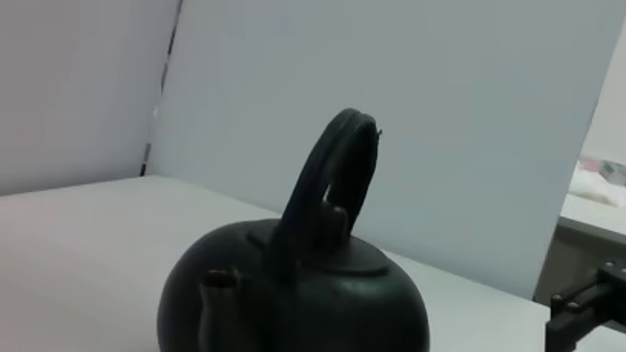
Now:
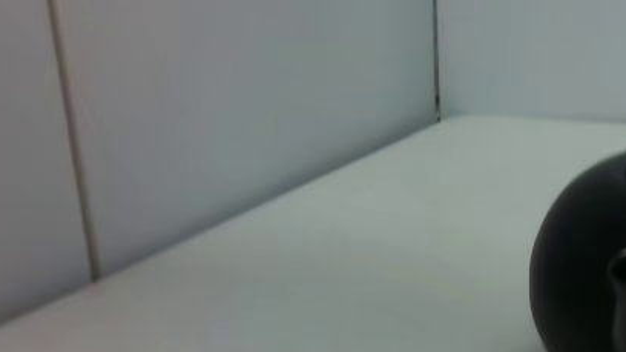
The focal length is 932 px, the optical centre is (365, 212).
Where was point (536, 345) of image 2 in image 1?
[156, 347]
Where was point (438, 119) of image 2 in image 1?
[142, 174]
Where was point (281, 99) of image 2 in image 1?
[3, 118]
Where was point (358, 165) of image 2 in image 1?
[59, 193]
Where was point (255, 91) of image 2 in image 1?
out of view
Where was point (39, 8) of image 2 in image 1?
out of view
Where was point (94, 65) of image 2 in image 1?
out of view
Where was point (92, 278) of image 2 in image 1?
out of view
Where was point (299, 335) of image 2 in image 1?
out of view
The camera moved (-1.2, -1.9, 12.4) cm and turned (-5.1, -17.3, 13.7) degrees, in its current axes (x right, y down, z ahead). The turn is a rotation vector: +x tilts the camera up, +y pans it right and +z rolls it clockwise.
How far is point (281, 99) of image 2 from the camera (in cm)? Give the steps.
In image 1: (3, 118)
Lens distortion: small
Without the rotation = (3, 118) rotated by (5.1, 17.3, -13.7) degrees = (276, 94)
Shift in x = 276 − 281 = -5 px, too small to triangulate
Estimated depth ≈ 61.2 cm
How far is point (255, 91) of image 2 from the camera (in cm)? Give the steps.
In image 1: out of view, so can't triangulate
Estimated depth ≈ 58.7 cm
